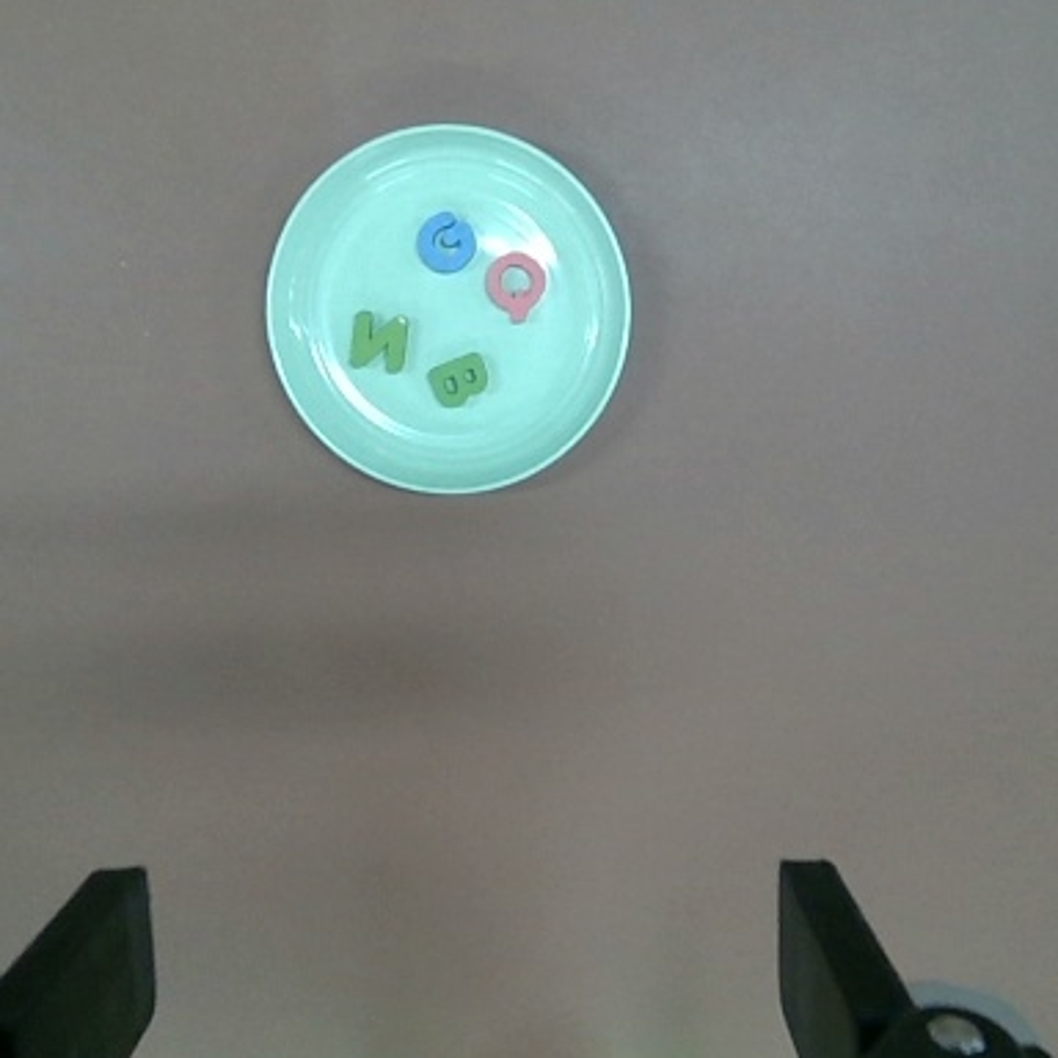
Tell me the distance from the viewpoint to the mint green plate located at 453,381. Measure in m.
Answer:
0.602 m.
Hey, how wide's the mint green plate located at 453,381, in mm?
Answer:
197 mm.
